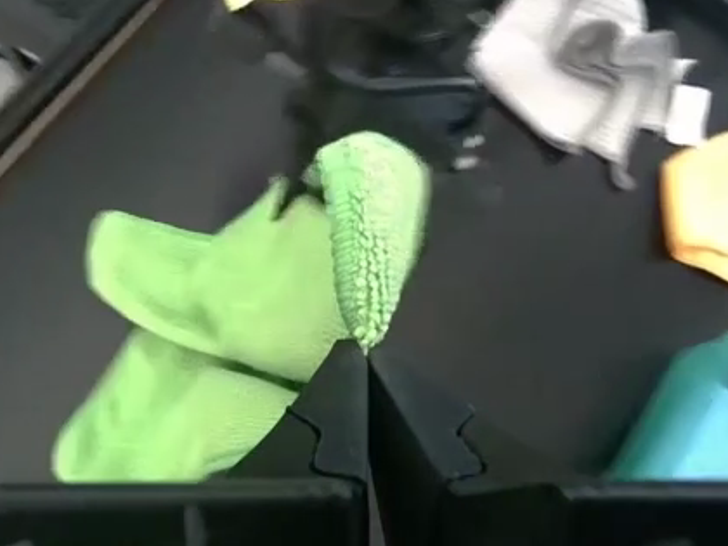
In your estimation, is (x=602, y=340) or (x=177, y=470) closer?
(x=177, y=470)

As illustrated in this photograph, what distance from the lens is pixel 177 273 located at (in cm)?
36.2

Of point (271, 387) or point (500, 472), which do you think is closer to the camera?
point (500, 472)

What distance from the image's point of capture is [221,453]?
35.1 centimetres

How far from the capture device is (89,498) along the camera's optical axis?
0.033 meters

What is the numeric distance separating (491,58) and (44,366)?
41.6cm

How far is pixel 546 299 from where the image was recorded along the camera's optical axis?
449 millimetres

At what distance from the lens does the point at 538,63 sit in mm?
484

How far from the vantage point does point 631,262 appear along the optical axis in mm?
473

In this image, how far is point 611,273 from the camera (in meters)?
0.467

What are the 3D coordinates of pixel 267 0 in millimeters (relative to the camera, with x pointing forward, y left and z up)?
(264, 46, 130)

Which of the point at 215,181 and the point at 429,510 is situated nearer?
the point at 429,510

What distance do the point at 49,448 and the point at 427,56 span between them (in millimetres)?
325

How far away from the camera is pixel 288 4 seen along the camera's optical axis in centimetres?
26.7

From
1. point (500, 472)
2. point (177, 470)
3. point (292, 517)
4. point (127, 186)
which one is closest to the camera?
point (292, 517)

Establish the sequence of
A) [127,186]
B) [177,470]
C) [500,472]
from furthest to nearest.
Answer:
[127,186] > [177,470] > [500,472]

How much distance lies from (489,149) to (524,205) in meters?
0.053

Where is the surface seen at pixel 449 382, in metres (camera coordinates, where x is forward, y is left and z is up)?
(0.416, -0.061, -0.079)

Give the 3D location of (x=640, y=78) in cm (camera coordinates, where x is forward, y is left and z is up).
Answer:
(49.1, -23.1, 16.3)

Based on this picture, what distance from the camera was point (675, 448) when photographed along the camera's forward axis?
386 millimetres

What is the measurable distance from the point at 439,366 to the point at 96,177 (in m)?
0.286

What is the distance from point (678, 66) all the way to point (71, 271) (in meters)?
0.536

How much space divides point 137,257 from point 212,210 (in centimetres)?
6.9
